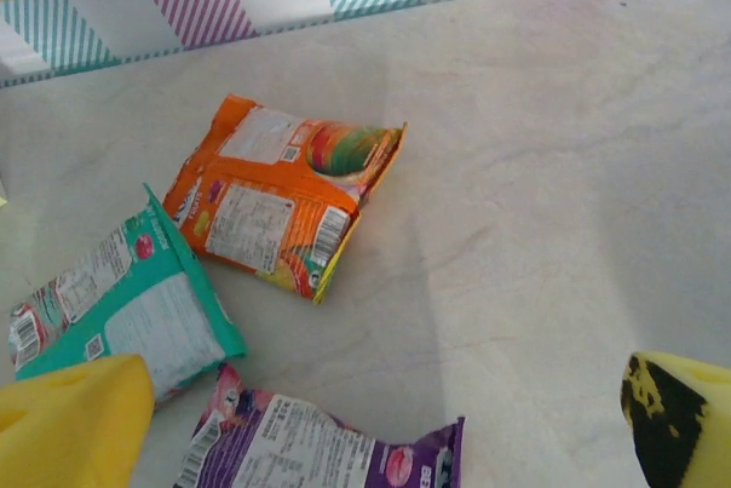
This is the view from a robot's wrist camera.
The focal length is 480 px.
(1) According to the camera on the gripper, do we move up or down to point at the purple packet at (258, 438)?
Solution: Down
(2) What lateral offset do the fingertips have to make up to be aligned with the purple packet at (258, 438), in centimetres?
Solution: 5.9 cm to the left
(3) Check the distance from my fingertips to the orange packet at (269, 196). Use centimetres.
Solution: 23.4 cm
